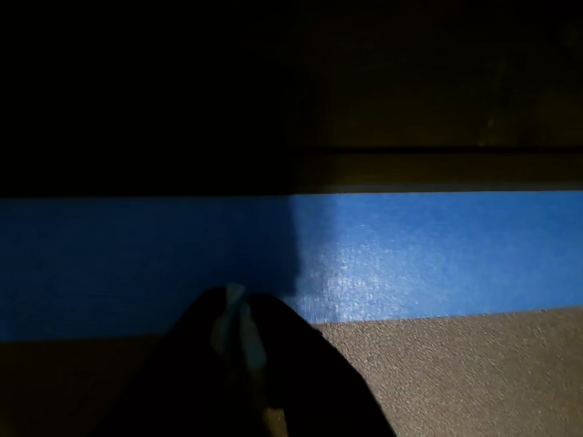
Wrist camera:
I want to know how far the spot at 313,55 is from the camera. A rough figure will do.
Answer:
11 cm
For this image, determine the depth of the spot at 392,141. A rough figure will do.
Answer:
12 cm
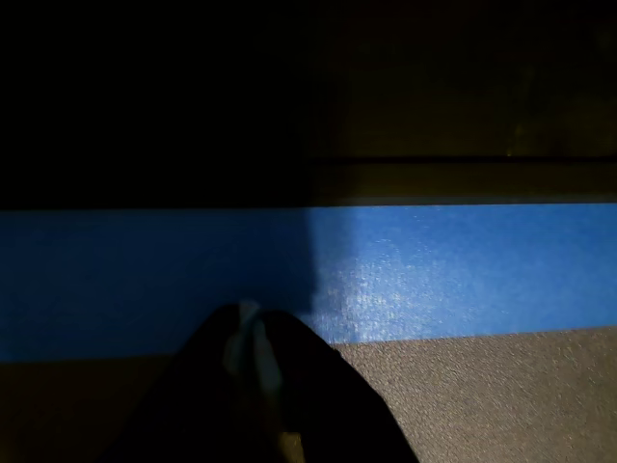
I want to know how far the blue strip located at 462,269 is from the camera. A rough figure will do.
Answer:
12 cm
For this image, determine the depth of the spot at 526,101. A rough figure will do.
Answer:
11 cm
